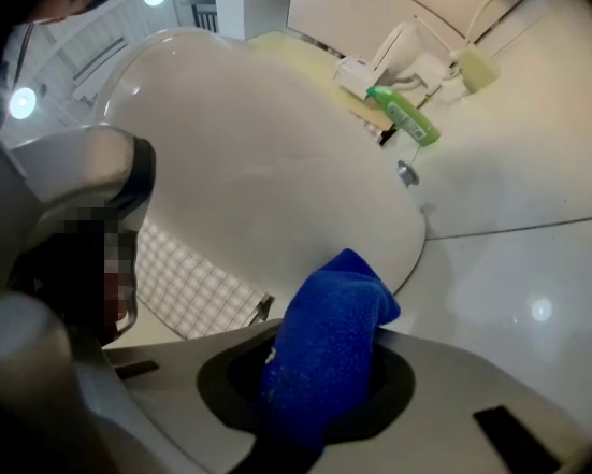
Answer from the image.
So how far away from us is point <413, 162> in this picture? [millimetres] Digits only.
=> 364
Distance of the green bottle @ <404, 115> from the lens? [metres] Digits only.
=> 0.30
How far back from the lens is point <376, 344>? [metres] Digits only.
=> 0.06
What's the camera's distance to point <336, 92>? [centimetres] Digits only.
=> 99
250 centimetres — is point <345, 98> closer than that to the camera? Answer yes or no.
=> Yes.
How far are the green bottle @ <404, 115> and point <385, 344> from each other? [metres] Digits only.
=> 0.49
